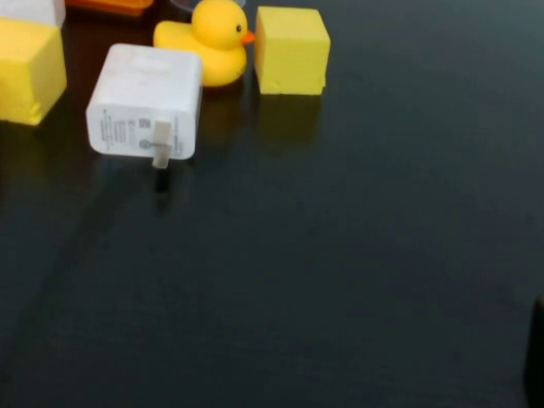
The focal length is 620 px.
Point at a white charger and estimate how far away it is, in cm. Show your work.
Pixel: (142, 109)
Opposite edges: (91, 99), (198, 113)
Apparent span = √((198 − 91)² + (113 − 99)²) = 108 px
Actual span ≈ 4.9 cm
Distance from the camera = focal length × actual span ÷ apparent span = 620 × 4.9 ÷ 108 = 28.1 cm
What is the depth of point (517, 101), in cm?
42.4
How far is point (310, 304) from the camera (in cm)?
26.9
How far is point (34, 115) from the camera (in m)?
0.31
